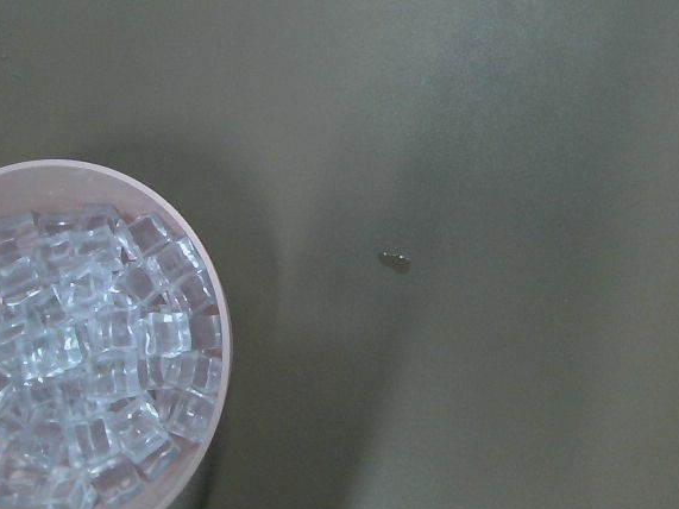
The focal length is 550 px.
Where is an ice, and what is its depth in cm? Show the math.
Position in the image: (114, 478)
Edges: (98, 491), (135, 470)
Span in pixels = sqrt((135 - 98)**2 + (491 - 470)**2) = 43 px
Actual span ~ 2.2 cm
Depth = focal length * actual span / span in pixels = 550 * 2.2 / 43 = 28.1 cm
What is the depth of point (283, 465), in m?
0.34
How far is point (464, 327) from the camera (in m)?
0.35
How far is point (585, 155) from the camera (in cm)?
36.1
